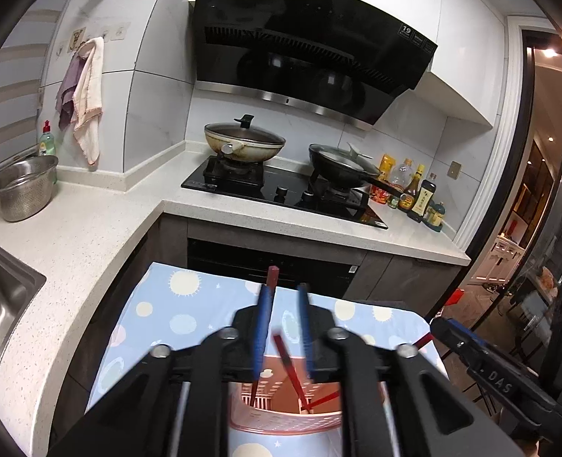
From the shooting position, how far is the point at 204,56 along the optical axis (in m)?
0.712

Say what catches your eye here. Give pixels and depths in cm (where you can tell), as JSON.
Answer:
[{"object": "blurred red chopstick", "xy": [287, 366]}, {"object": "darker chopstick", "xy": [273, 277]}, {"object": "blue dotted tablecloth", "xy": [180, 305], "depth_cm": 36.8}, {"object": "pink slotted holder", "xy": [283, 424], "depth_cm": 18.2}, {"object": "steel bowl", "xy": [24, 187]}, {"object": "L-shaped white counter", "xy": [99, 228], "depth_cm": 38.7}]

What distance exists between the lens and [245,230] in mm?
650

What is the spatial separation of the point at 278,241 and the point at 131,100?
607mm

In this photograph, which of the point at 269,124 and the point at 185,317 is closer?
the point at 185,317

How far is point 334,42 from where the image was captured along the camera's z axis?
0.577 m

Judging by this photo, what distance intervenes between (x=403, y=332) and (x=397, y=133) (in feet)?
3.532

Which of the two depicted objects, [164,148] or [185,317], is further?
[164,148]

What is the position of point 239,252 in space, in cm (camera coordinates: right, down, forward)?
(-12.9, 7.3, 69.4)

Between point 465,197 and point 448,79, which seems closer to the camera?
point 448,79

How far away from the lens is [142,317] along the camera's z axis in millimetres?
319

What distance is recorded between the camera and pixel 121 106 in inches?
16.95

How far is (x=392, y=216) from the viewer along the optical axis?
0.971 metres

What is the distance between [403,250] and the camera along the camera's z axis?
2.388 ft

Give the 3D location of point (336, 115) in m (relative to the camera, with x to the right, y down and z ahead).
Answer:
(0.263, -0.543, 0.965)

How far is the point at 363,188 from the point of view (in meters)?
1.205

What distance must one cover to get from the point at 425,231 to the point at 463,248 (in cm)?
24.6

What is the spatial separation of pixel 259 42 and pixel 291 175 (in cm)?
63.4
